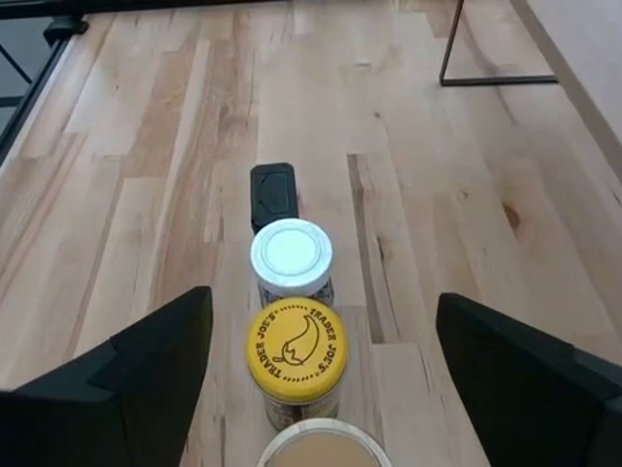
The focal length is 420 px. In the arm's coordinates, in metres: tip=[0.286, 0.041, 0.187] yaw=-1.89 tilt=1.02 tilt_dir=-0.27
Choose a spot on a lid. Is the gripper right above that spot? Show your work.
Lid: at (296, 341)
Going straight down, the gripper lands at: (330, 455)
Error right in the picture ≈ -0.014 m
Error up in the picture ≈ 0.028 m
Picture right, in the arm's axes = (cos(yaw), sin(yaw)) = (cos(-1.89), sin(-1.89)) = (-0.314, -0.949)
Picture up, in the arm's axes = (-sin(yaw), cos(yaw)) = (0.949, -0.314)
Move = error right × picture right + error up × picture up = -0.014 × (-0.314, -0.949) + 0.028 × (0.949, -0.314) = (0.031, 0.004) m
Target = tip + move = (0.286, 0.041) + (0.031, 0.004) = (0.317, 0.045) m
Distance to move = √(0.031² + 0.004²) = 0.031 m
Lined up (within 0.02 m)? 0.031 ≥ 0.02, so no
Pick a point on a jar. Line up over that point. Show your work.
Jar: at (322, 441)
Going straight down, the gripper lands at: (330, 455)
Error right in the picture ≈ -0.004 m
Error up in the picture ≈ -0.015 m, ignoring height (the point only appears above the landing spot because of the viewpoint)
Picture right, in the arm's axes = (cos(yaw), sin(yaw)) = (cos(-1.89), sin(-1.89)) = (-0.314, -0.949)
Picture up, in the arm's axes = (-sin(yaw), cos(yaw)) = (0.949, -0.314)
Move = error right × picture right + error up × picture up = -0.004 × (-0.314, -0.949) + (-0.015) × (0.949, -0.314) = (-0.013, 0.009) m
Target = tip + move = (0.286, 0.041) + (-0.013, 0.009) = (0.273, 0.050) m
Distance to move = √((-0.013)² + 0.009²) = 0.016 m
Already lined up (within 0.02 m)? 0.016 < 0.02, so yes
